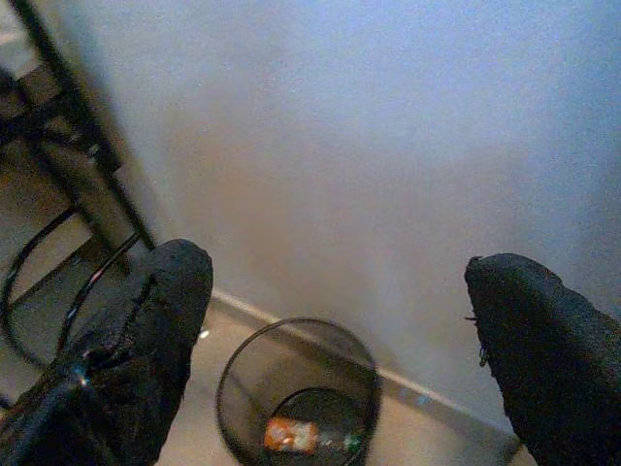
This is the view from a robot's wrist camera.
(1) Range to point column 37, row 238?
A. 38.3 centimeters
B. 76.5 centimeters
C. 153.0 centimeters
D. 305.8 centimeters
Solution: B
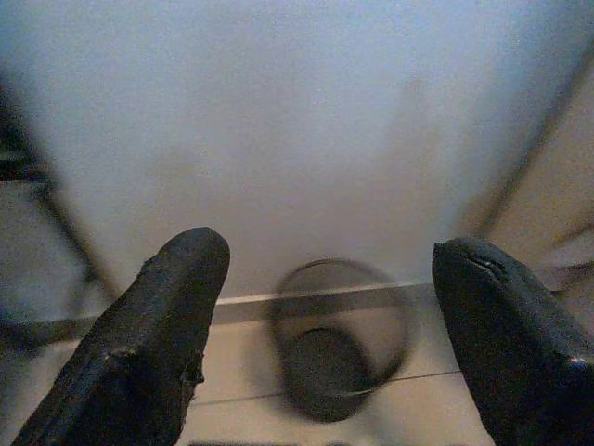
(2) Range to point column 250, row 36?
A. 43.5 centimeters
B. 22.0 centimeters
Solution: A
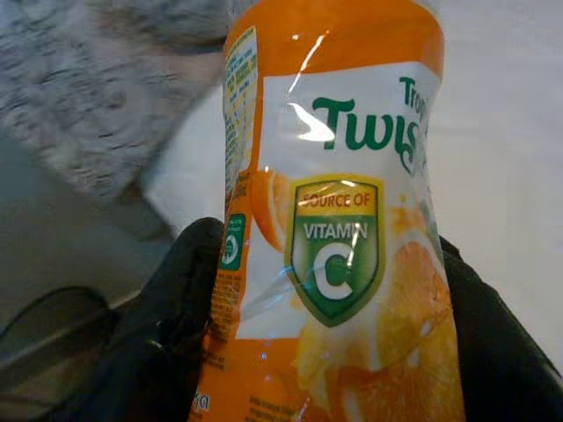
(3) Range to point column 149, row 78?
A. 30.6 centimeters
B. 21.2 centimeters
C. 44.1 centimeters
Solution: A
